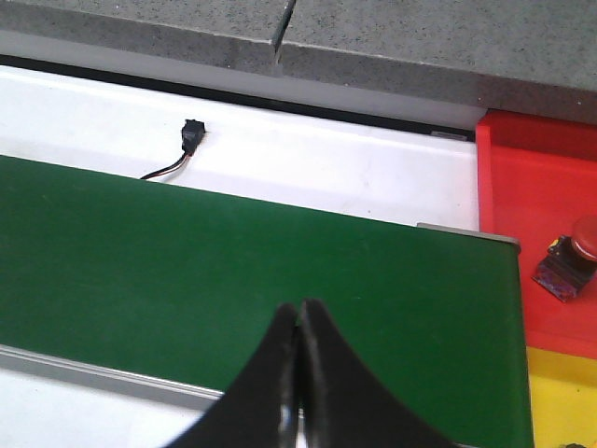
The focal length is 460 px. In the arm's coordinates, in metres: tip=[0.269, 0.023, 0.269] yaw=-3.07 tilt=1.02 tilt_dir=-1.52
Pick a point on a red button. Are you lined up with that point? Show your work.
Red button: pixel (585, 228)
Spot straight below the gripper: below the picture
Error right in the picture: about 0.221 m
Error up in the picture: about 0.159 m
Picture right, in the arm's axes = (cos(yaw), sin(yaw)) = (cos(-3.07), sin(-3.07)) = (-0.997, -0.072)
Picture up, in the arm's axes = (-sin(yaw), cos(yaw)) = (0.072, -0.997)
Move = error right * picture right + error up * picture up = 0.221 * (-0.997, -0.072) + 0.159 * (0.072, -0.997) = (-0.209, -0.174) m
New position = tip + move = (0.269, 0.023) + (-0.209, -0.174) = (0.060, -0.151) m
Length of the move = sqrt((-0.209)^2 + (-0.174)^2) = 0.272 m
Lined up (within 0.02 m)? 0.272 >= 0.02, so no
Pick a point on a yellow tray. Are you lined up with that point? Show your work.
Yellow tray: pixel (562, 378)
Spot straight below the gripper: below the picture
Error right in the picture: about 0.207 m
Error up in the picture: about 0.070 m
Picture right, in the arm's axes = (cos(yaw), sin(yaw)) = (cos(-3.07), sin(-3.07)) = (-0.997, -0.072)
Picture up, in the arm's axes = (-sin(yaw), cos(yaw)) = (0.072, -0.997)
Move = error right * picture right + error up * picture up = 0.207 * (-0.997, -0.072) + 0.070 * (0.072, -0.997) = (-0.201, -0.085) m
New position = tip + move = (0.269, 0.023) + (-0.201, -0.085) = (0.068, -0.062) m
Length of the move = sqrt((-0.201)^2 + (-0.085)^2) = 0.218 m
Lined up (within 0.02 m)? 0.218 >= 0.02, so no
